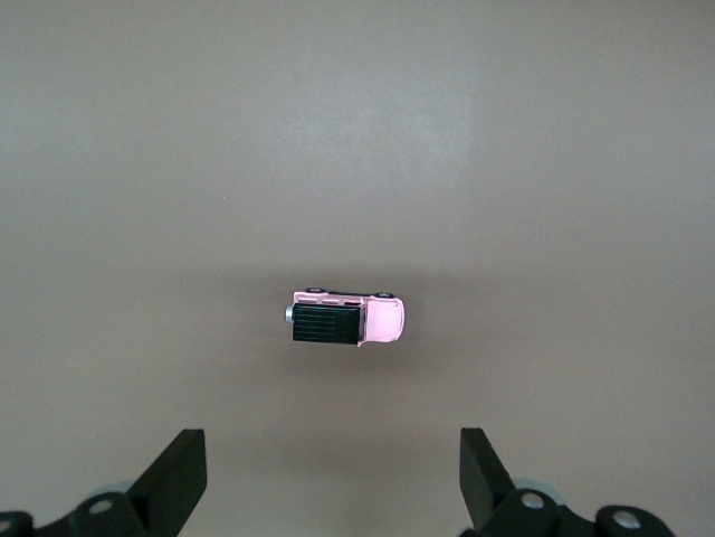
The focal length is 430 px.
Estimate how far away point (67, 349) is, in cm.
52.6
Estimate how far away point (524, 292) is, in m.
0.506
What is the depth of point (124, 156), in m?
0.487
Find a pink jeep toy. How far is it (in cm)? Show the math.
Position in the image: (324, 316)
Edge pixels: (286, 313), (404, 322)
Span in pixels = √((404 − 286)² + (322 − 313)²) = 118 px
Physical span ≈ 12.9 cm
Depth = focal length × physical span ÷ span in pixels = 430 × 12.9 ÷ 118 = 47.0 cm
